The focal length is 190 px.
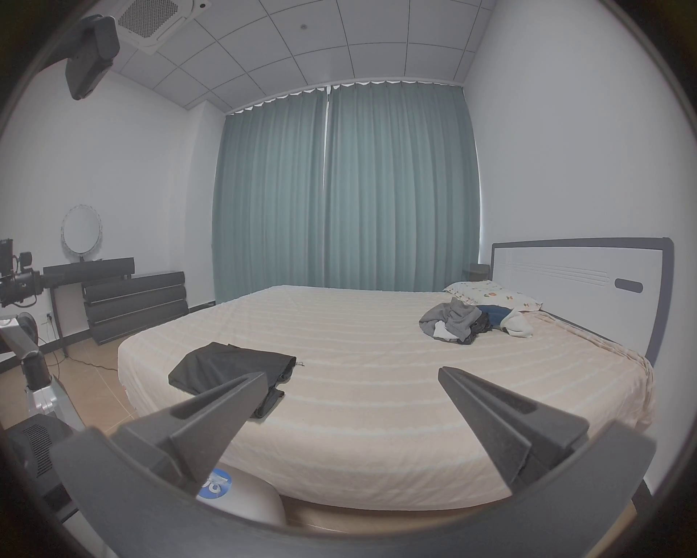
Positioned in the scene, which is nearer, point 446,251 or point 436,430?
point 436,430

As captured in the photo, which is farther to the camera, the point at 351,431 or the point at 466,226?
the point at 466,226

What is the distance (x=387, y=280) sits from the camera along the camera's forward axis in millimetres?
1923

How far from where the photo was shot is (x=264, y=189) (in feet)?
6.66

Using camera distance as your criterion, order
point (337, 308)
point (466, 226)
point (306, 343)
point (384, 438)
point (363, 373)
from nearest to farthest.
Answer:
1. point (384, 438)
2. point (363, 373)
3. point (306, 343)
4. point (337, 308)
5. point (466, 226)

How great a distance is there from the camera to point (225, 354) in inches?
18.87

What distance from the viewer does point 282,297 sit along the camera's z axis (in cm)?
132.5

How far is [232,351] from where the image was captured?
1.637ft

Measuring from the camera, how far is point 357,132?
1762 mm

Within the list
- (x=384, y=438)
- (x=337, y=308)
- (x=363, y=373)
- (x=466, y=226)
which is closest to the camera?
(x=384, y=438)

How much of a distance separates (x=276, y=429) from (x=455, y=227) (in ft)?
6.83

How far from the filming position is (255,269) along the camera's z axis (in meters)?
2.18

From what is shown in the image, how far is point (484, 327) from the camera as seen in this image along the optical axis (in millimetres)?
700

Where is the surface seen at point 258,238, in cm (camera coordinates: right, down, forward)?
(-108.2, -49.0, 212.1)

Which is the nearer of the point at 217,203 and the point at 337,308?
the point at 337,308

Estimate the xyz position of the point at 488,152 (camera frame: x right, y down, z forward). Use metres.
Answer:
(1.368, -1.233, 1.345)

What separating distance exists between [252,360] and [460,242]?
6.625 feet

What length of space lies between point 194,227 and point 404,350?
2.68m

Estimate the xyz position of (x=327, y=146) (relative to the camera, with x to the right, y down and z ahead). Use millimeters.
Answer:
(-233, -1478, 1830)

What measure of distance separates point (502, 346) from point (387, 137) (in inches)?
83.70

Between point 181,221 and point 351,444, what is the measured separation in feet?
8.80

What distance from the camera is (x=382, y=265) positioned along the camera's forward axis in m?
1.91

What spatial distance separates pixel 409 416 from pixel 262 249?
2.24 metres
